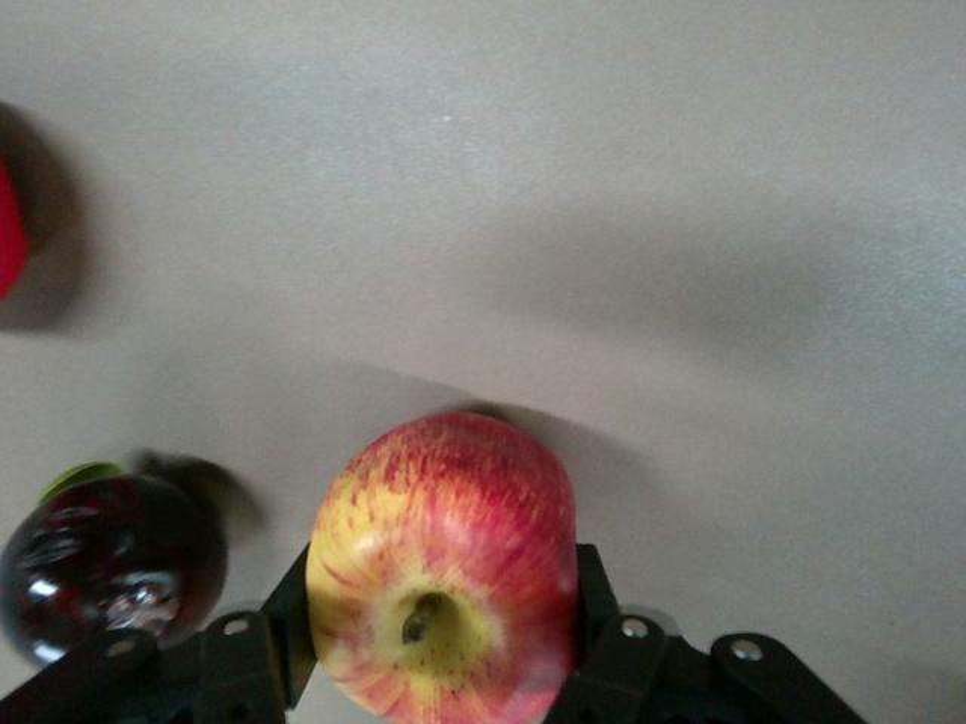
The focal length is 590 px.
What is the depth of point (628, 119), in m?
0.15
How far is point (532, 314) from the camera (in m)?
0.17
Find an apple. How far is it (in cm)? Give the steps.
Pixel: (441, 569)
Edge pixels: (307, 567), (575, 567)
Span in pixels = 575 - 307 = 268 px
Physical span ≈ 5.9 cm
Distance = focal length * physical span / span in pixels = 590 * 5.9 / 268 = 13.0 cm
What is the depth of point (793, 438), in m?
0.16
